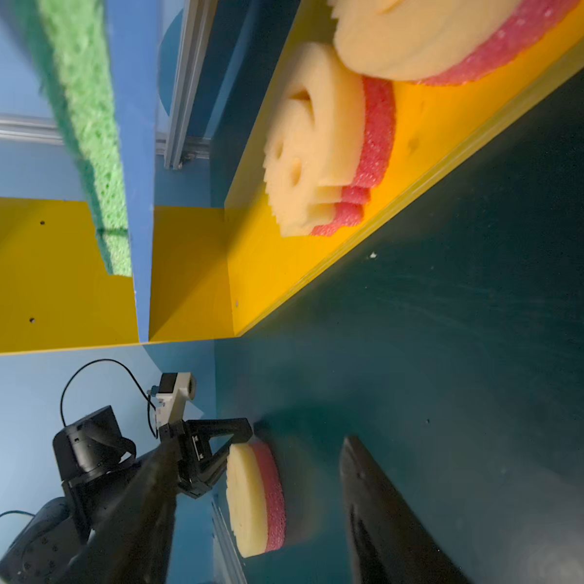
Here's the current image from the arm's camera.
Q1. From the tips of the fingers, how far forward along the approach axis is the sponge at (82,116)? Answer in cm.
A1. 5.9

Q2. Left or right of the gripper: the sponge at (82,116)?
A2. left

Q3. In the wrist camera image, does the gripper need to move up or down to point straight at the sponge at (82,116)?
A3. up

